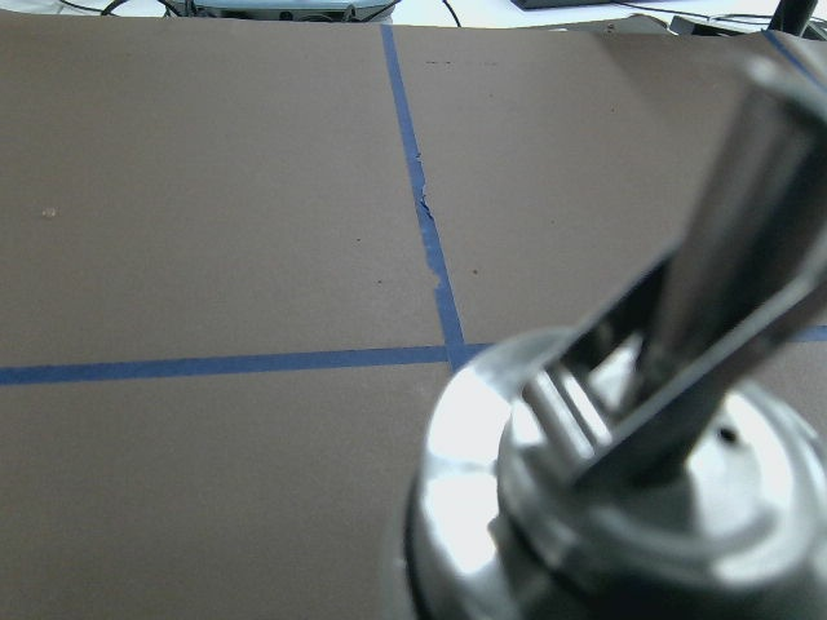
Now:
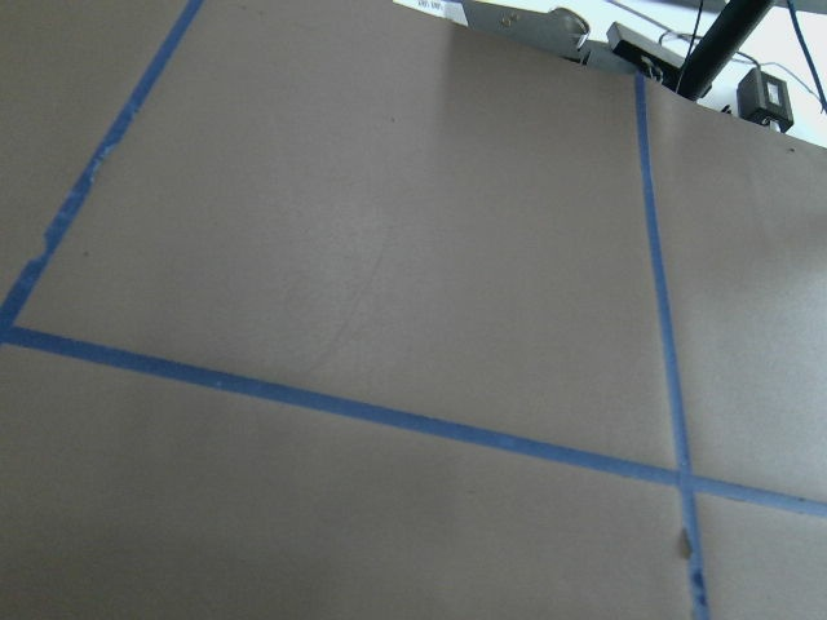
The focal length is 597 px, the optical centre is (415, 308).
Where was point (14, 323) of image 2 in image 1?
[465, 340]
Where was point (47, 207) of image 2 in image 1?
[413, 244]
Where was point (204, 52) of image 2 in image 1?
[432, 101]
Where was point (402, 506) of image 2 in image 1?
out of view
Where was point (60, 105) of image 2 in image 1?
[358, 167]
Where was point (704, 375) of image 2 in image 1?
out of view
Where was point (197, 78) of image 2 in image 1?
[443, 120]
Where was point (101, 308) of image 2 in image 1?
[522, 309]
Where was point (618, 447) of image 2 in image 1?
out of view
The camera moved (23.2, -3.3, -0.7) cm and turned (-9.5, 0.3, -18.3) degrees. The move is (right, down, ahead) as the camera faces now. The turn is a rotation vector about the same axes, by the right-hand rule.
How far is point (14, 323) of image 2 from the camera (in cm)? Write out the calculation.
Same point in image 1: (465, 340)
Lens distortion: small
With the camera's turn undone = (465, 340) rotated by (9.5, -0.3, 18.3) degrees = (465, 256)
Disparity in x = 465 − 14 = 451 px
Pixels from centre = 465 − 415 = 50 px
Depth = (focal length × move right − pixels from centre × move ahead) ÷ disparity = (597 × 23.2 − 50 × (-0.7)) ÷ 451 = (13850.4 − (-35)) ÷ 451 = 13885.4 ÷ 451 = 30.8 cm
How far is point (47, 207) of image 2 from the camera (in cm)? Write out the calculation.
Same point in image 1: (413, 244)
Lens distortion: small
With the camera's turn undone = (413, 244) rotated by (9.5, -0.3, 18.3) degrees = (447, 145)
Disparity in x = 447 − 47 = 400 px
Pixels from centre = 447 − 415 = 32 px
Depth = (focal length × move right − pixels from centre × move ahead) ÷ disparity = (597 × 23.2 − 32 × (-0.7)) ÷ 400 = (13850.4 − (-22.4)) ÷ 400 = 13872.8 ÷ 400 = 34.7 cm
